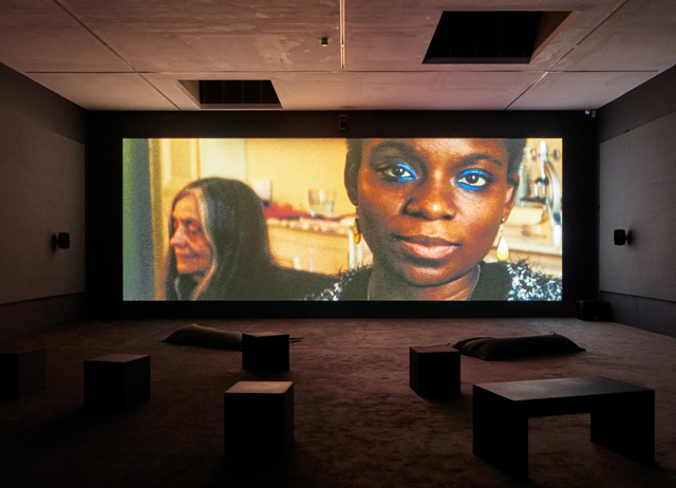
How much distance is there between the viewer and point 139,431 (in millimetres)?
2734

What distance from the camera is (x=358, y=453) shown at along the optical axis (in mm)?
2428

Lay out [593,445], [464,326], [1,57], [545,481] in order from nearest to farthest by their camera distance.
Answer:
[545,481] → [593,445] → [1,57] → [464,326]

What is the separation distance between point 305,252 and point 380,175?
157 cm

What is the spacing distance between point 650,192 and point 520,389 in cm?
491

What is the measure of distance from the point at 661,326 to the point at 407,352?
327 cm

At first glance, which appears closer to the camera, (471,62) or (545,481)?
(545,481)

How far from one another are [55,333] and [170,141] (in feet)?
10.1

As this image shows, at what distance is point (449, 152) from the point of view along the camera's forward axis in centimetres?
738

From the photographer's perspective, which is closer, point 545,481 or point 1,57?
point 545,481

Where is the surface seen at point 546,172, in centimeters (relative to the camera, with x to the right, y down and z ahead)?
(307, -105, 746)

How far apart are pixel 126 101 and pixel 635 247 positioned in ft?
22.9

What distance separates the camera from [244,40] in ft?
16.1

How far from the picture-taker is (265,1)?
4.11m

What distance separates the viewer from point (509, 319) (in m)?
7.15

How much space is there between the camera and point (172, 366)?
429 centimetres

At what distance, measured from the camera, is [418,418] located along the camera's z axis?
2918 millimetres

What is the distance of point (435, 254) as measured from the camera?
24.1ft

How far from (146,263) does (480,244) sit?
16.0 feet

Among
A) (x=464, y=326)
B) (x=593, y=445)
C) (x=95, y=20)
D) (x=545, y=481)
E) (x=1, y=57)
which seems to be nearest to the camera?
(x=545, y=481)

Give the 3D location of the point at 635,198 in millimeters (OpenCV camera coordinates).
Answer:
(3748, -579, 6398)

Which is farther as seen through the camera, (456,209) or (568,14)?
(456,209)

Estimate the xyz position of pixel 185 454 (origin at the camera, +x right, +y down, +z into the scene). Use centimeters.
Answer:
(-73, 100, 241)
